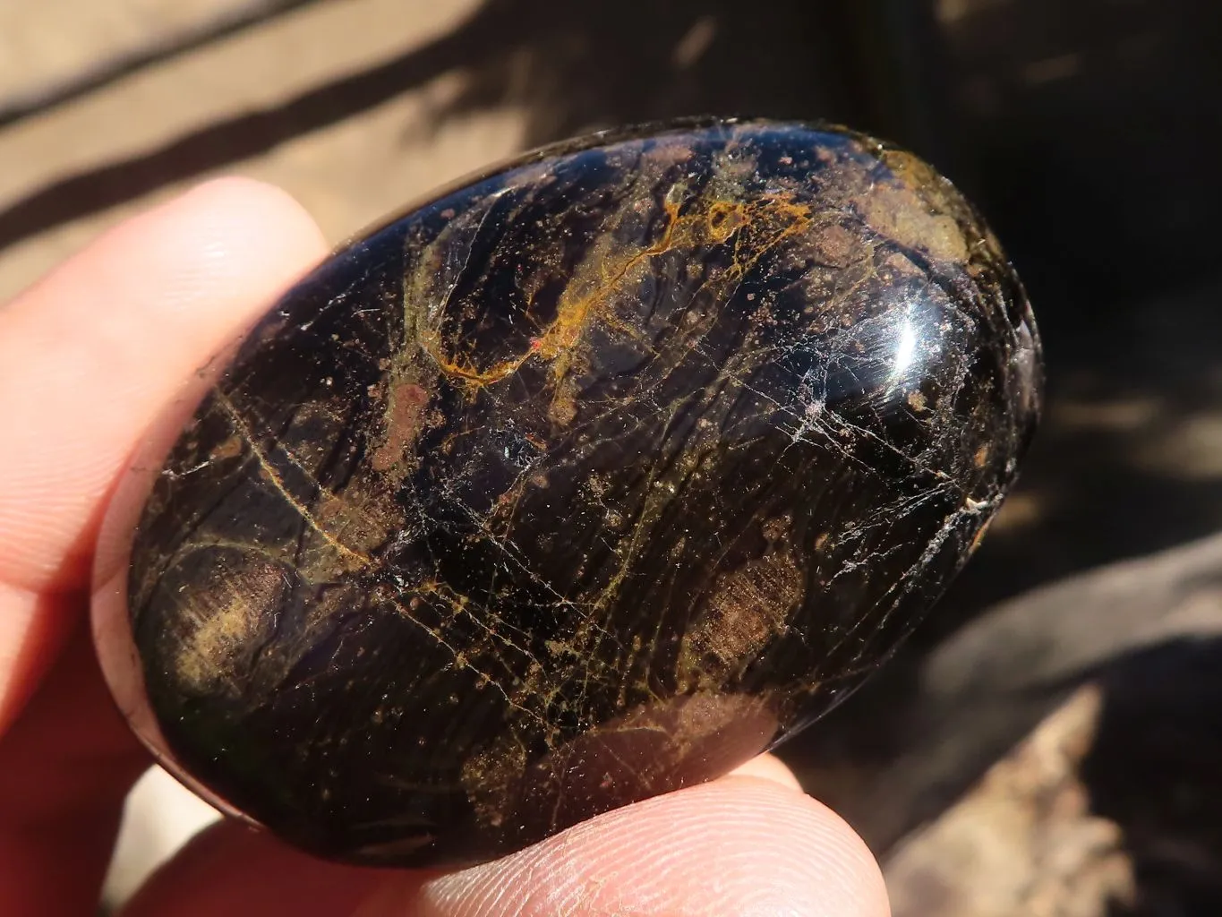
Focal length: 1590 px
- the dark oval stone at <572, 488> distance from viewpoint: 9.5 centimeters.
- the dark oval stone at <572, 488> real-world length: 6.0 centimeters.
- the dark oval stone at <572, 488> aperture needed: 3.9 centimeters.
